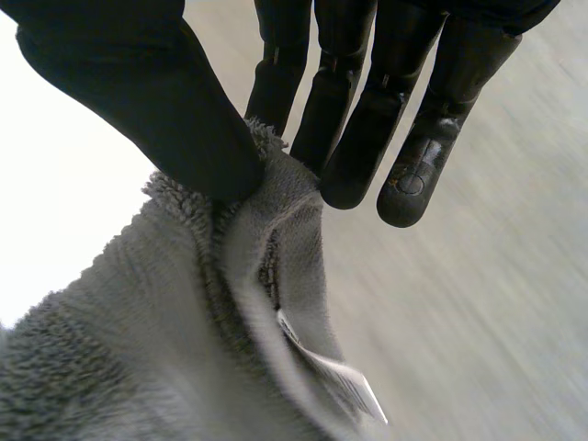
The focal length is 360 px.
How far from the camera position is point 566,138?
50.9 centimetres

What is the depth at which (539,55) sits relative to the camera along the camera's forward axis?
52.4 cm

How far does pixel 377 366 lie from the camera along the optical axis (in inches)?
21.44

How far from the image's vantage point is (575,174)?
0.503m

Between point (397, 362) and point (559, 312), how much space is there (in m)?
0.233

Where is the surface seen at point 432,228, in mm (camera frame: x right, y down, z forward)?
(212, 16, 541)

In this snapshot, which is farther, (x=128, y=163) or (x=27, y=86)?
(x=128, y=163)

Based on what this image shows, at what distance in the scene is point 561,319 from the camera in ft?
1.624

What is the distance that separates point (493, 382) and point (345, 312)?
0.226m

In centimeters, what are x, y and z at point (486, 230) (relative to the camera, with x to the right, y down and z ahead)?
(28.5, 1.8, 52.4)

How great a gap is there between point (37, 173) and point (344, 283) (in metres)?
0.430

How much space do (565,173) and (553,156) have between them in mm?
28

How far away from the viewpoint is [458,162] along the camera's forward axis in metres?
0.539

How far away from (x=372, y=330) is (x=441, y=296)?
0.114m

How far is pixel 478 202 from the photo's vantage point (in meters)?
0.529

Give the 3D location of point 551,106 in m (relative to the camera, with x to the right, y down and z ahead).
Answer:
(0.376, -0.160, 0.516)

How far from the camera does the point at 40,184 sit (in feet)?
1.298

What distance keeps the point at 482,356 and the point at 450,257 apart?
5.78 inches

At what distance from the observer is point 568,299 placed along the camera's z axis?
0.495 metres
